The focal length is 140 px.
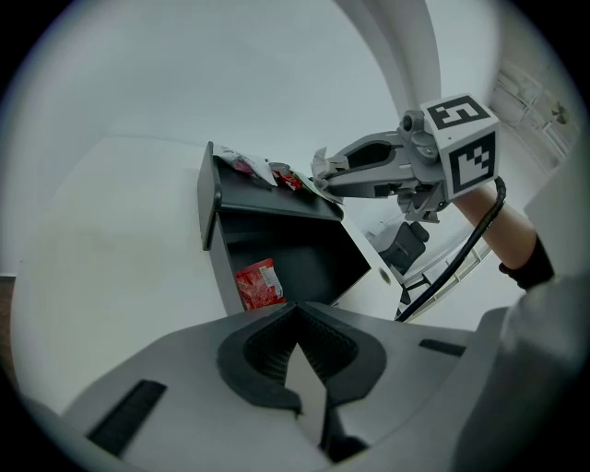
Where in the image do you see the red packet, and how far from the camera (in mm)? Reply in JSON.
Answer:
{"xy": [260, 283], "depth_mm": 152}

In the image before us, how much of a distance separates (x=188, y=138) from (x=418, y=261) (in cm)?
231.9

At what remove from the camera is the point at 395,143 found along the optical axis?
0.12m

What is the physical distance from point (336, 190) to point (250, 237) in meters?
0.13

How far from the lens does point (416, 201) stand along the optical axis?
12.9cm

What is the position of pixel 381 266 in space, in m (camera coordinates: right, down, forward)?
(0.290, 0.104, 0.419)

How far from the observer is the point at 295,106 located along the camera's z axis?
1.080 ft

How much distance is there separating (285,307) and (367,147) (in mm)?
203

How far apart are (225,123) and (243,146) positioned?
89mm

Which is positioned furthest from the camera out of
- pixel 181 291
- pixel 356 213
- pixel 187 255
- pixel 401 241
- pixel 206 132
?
pixel 401 241

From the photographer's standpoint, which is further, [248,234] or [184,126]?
[184,126]

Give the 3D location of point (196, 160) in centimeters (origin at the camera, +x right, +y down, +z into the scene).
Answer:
(-21.7, -16.7, 24.9)

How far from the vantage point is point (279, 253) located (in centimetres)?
21.2

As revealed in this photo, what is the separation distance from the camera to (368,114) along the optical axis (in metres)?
0.44

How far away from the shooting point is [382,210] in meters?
1.43

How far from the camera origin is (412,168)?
0.10m

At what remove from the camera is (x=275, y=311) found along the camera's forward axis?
88 mm

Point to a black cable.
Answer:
[461,258]

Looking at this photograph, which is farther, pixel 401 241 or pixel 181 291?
pixel 401 241
